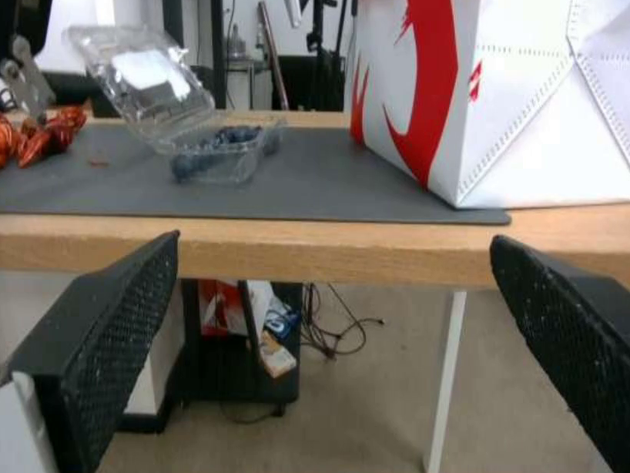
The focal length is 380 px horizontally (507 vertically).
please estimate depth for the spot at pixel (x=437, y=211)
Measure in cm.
30.8 cm.
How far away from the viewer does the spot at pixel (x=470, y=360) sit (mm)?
1498 mm.
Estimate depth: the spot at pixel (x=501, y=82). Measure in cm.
29.0 cm.
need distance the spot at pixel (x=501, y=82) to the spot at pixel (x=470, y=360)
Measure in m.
1.372 m.
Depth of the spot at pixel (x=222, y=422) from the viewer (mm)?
1159 mm.
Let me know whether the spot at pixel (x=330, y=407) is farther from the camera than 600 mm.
Yep.
